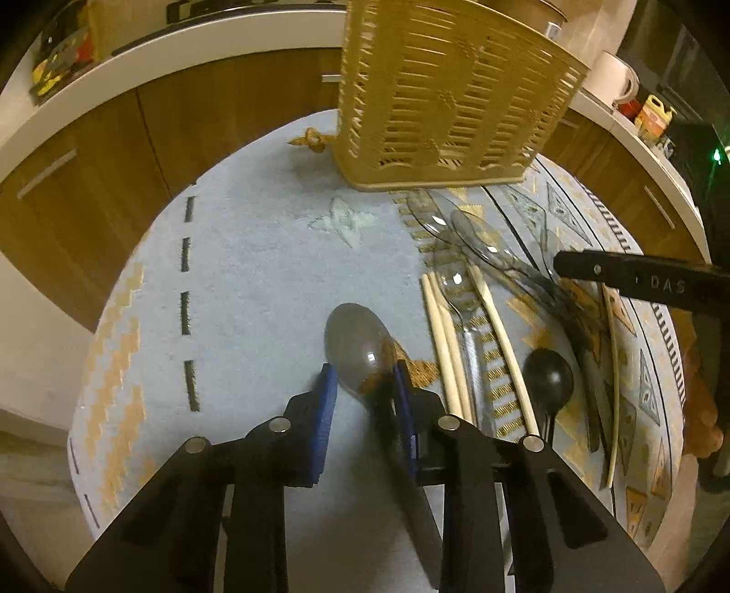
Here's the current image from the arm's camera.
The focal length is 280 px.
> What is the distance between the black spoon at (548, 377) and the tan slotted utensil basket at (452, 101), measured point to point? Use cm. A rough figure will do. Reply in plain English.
17 cm
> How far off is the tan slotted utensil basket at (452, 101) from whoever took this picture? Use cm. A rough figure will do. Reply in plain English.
About 13 cm.
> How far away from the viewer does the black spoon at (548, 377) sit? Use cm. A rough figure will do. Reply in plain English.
It's 13 cm away.
